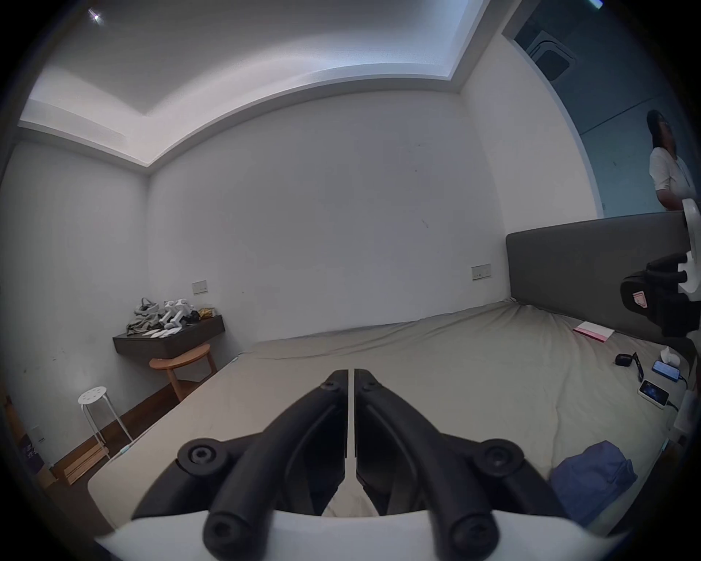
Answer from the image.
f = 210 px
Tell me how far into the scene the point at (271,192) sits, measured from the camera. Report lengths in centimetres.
134.9 centimetres.

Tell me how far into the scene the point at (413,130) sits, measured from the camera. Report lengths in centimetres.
126.3 centimetres.

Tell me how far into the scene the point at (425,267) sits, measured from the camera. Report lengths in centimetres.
135.1 centimetres.

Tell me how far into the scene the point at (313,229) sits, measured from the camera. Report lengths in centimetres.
136.1 centimetres.

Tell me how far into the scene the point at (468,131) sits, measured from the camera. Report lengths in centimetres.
123.3 centimetres.

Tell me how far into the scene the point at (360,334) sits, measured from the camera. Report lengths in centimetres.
127.5 centimetres.

